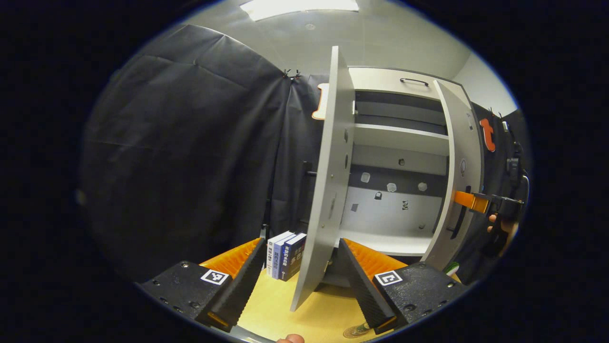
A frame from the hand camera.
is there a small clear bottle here No
Find the white cabinet and give the pixel. column 395, row 138
